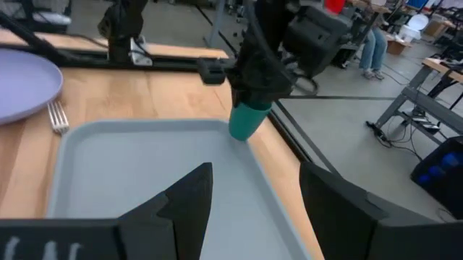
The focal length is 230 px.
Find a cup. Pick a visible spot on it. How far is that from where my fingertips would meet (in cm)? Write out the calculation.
Where the fingertips would meet: pixel (255, 170), depth: about 10.9 cm
Cup: pixel (248, 115), depth: about 43.8 cm
Ahead = object depth - fingertip depth = 43.8 - 10.9 = 32.9 cm
Right of the fingertips: about 1.9 cm
Down from the fingertips: about -4.8 cm
Straight-line distance = sqrt(ahead^2 + right^2 + down^2) = sqrt(32.9^2 + 1.9^2 + (-4.8)^2) = 33.3 cm
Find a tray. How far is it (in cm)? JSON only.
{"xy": [124, 158], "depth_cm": 43.1}
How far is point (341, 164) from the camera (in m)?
1.92
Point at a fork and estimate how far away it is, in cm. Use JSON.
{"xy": [58, 119], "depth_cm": 45.6}
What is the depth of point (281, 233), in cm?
40.0
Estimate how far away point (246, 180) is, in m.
0.47
